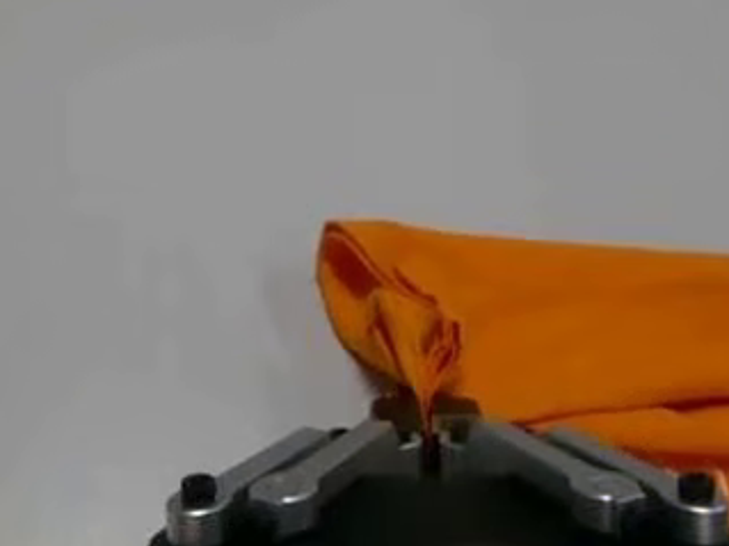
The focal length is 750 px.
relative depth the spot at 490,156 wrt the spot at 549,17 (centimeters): -10
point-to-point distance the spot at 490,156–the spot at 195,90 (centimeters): 13
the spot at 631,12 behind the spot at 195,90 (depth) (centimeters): 13
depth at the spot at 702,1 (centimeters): 49
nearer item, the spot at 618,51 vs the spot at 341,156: spot at 341,156
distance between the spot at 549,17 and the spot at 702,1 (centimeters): 14
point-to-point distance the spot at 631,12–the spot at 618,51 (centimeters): 6
